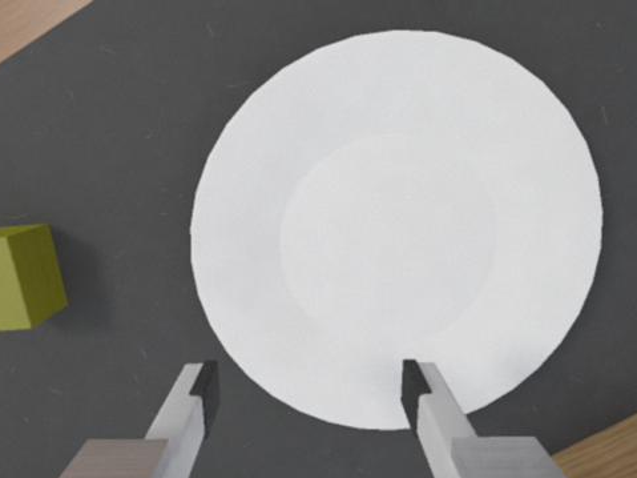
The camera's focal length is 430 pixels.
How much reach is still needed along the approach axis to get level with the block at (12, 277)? Around 69 mm
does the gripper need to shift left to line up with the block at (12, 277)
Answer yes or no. Yes
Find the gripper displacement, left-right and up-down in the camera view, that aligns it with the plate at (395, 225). Right: 51 mm / up: 44 mm
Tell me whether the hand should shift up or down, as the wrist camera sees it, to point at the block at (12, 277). Up
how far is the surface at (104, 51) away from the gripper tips Around 209 mm
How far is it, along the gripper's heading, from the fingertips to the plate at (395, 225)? Around 99 mm
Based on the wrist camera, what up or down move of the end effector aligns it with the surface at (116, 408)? Down: 85 mm
